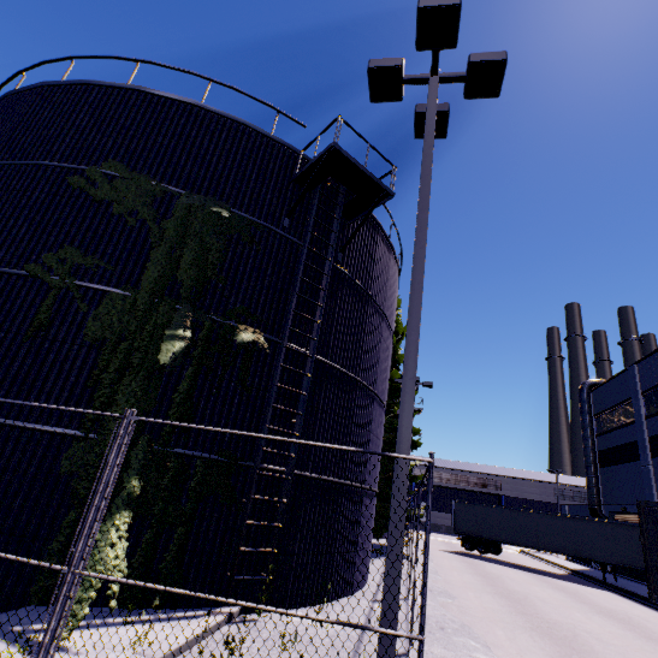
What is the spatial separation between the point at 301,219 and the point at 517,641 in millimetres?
12629

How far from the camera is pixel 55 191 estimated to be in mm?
9690

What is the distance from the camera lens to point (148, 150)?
10395mm

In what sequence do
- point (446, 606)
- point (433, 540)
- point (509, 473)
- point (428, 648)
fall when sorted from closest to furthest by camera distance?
point (428, 648), point (446, 606), point (433, 540), point (509, 473)

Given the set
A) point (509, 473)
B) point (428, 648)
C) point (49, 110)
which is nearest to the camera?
point (428, 648)

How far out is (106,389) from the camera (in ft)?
26.5

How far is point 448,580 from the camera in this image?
16.5 meters

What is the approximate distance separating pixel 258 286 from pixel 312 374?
2.78 meters

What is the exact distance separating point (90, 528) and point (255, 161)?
9993 millimetres

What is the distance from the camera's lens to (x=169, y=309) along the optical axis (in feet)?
29.3

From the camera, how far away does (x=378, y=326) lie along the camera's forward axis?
14.0 meters

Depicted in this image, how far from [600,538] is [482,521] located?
26.1 ft

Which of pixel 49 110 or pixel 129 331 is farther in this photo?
pixel 49 110

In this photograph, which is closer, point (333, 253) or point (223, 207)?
point (223, 207)

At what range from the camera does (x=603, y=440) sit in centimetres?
3266

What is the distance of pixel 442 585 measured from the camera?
1518cm

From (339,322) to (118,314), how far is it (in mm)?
5878

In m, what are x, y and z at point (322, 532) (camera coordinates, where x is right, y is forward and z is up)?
(-0.14, 10.05, -5.35)

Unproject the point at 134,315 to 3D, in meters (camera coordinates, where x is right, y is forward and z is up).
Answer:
(-4.29, 8.70, 0.29)

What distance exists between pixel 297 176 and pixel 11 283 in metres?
7.43

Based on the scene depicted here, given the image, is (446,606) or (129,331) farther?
(446,606)

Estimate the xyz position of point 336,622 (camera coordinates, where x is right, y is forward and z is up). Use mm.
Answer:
(74, 3600, -2784)

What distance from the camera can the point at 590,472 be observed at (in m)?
32.3
